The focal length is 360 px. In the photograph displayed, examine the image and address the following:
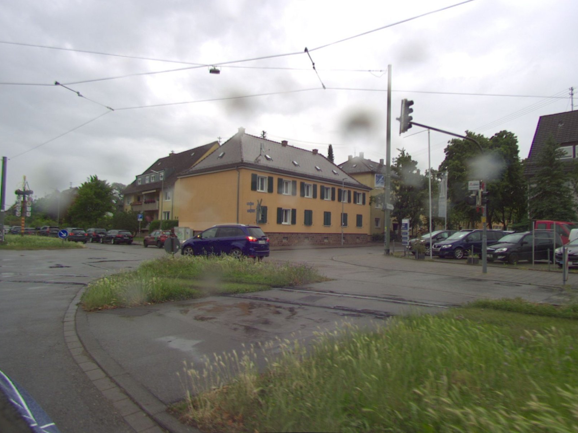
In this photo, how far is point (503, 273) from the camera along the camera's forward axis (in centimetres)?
1359

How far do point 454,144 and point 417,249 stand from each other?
64.2ft

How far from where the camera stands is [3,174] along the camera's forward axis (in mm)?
28161

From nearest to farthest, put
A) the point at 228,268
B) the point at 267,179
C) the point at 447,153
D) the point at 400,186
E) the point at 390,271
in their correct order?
the point at 228,268 < the point at 390,271 < the point at 267,179 < the point at 447,153 < the point at 400,186

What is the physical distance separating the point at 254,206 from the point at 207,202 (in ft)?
17.0

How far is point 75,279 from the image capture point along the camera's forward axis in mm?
10347

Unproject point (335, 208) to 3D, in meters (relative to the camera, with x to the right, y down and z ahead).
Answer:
(5.15, -0.91, 39.49)

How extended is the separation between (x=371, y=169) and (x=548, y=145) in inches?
996

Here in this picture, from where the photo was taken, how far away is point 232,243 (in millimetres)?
15737

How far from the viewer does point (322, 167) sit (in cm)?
4201

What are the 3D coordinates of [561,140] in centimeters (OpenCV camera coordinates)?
(2551, -688, 3272)

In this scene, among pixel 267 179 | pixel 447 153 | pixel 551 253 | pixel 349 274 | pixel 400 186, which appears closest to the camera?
pixel 349 274

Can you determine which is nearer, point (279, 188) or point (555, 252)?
point (555, 252)

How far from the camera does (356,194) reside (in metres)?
42.8

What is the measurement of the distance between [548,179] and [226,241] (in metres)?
24.9

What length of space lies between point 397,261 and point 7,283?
622 inches

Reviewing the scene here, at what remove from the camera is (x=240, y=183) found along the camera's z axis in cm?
3039

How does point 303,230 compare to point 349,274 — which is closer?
point 349,274

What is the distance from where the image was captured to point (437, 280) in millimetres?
11310

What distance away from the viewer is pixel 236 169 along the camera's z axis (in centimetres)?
3050

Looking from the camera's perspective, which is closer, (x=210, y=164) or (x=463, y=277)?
(x=463, y=277)

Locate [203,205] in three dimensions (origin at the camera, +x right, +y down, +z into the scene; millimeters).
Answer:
(-8002, -983, 34116)

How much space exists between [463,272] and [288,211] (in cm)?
2204
